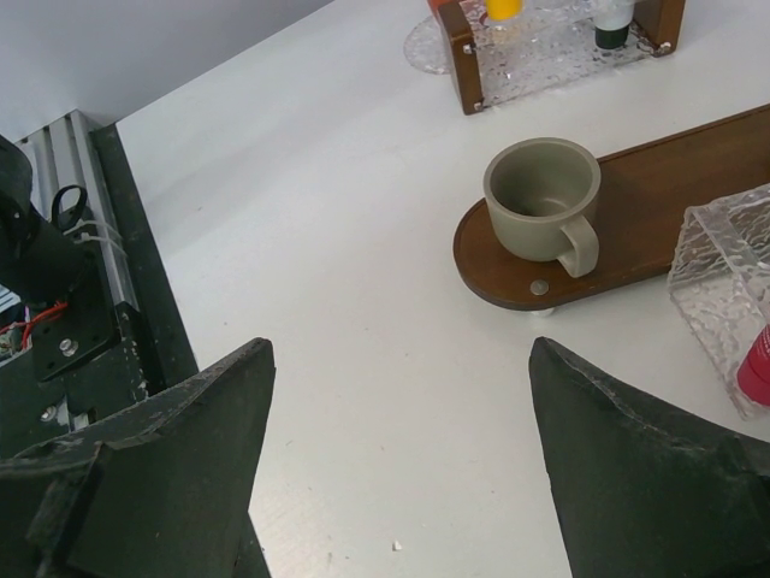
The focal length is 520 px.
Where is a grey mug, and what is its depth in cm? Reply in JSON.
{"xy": [540, 183], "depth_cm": 33.4}
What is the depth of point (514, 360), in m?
0.328
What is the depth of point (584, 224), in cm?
28.2
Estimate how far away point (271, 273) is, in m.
0.422
